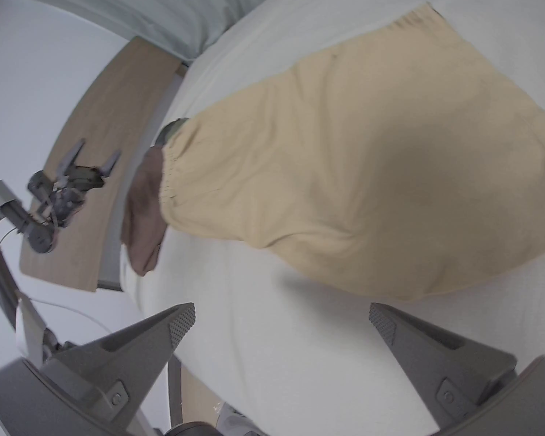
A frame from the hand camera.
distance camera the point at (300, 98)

0.199 m

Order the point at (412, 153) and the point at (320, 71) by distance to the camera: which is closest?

The point at (412, 153)

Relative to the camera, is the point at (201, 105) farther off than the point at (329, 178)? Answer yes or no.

Yes

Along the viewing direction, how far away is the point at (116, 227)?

0.756 m

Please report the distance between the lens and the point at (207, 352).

0.211 m

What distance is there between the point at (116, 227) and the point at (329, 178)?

0.999 m

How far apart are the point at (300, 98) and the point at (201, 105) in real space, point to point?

0.426 m

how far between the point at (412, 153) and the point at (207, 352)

0.310 m

